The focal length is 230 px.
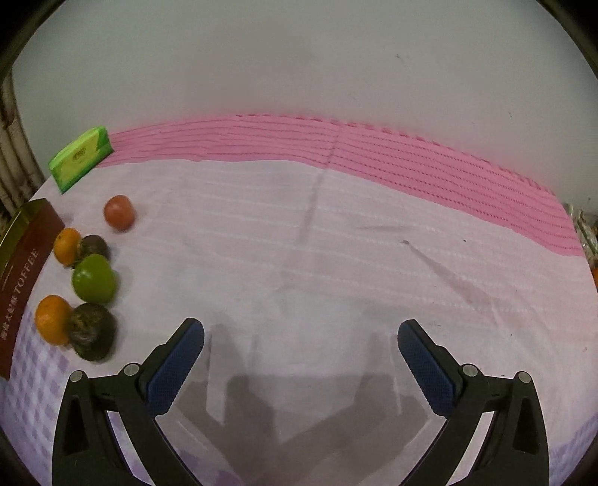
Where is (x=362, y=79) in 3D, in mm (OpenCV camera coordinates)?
(86, -242, 245)

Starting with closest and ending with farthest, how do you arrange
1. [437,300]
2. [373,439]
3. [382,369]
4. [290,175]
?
[373,439], [382,369], [437,300], [290,175]

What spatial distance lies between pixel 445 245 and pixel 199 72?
16.58 inches

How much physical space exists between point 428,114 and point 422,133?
0.03m

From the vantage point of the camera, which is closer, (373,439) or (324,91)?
(373,439)

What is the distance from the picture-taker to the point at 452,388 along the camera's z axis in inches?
2.10

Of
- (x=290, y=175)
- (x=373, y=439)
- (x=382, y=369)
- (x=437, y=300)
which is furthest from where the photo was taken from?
(x=290, y=175)

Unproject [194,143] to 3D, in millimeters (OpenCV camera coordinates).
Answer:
(-147, -153, 269)

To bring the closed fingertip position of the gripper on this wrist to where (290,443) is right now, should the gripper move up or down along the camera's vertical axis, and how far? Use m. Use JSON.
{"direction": "down", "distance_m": 0.058}

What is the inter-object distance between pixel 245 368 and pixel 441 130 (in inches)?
15.04

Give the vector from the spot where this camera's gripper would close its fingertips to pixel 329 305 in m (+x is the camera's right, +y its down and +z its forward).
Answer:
(0.016, -0.006, 0.004)

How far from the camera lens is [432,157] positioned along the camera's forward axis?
0.824ft

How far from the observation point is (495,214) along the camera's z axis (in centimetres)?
19.7

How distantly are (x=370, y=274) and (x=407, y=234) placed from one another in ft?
0.17

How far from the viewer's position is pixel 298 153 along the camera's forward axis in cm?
24.0

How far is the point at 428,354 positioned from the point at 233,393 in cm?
9.6

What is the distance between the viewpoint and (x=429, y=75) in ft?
0.68

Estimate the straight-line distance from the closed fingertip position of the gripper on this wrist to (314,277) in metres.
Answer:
0.03

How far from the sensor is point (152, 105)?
315mm

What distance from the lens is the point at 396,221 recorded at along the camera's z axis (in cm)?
17.5

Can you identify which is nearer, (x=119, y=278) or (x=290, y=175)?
(x=119, y=278)

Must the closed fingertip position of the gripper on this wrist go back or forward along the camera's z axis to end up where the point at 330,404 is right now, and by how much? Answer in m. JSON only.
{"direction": "back", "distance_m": 0.030}

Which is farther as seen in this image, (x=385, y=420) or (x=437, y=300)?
(x=437, y=300)

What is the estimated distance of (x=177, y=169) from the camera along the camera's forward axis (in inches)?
9.00

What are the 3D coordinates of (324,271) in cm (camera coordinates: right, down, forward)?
(1.5, 1.1, 14.7)

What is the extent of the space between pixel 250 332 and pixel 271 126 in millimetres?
278

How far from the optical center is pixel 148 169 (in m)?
0.24
